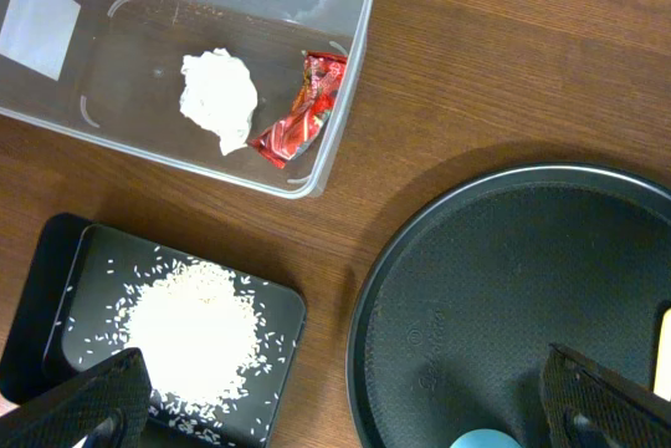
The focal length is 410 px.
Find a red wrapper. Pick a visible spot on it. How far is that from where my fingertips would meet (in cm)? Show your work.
Where the fingertips would meet: pixel (344, 368), depth ≈ 9.5 cm
Red wrapper: pixel (285, 141), depth ≈ 37.6 cm
Ahead = object depth − fingertip depth = 37.6 − 9.5 = 28.1 cm
Right of the fingertips ≈ -5.8 cm
Down from the fingertips ≈ -11.2 cm
Total distance = √(ahead² + right² + down²) = √(28.1² + (-5.8)² + (-11.2)²) = 30.8 cm
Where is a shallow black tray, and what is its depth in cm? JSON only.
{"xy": [552, 255], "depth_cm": 36.7}
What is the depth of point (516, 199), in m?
0.374
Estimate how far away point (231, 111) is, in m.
0.389
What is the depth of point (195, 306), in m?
0.401
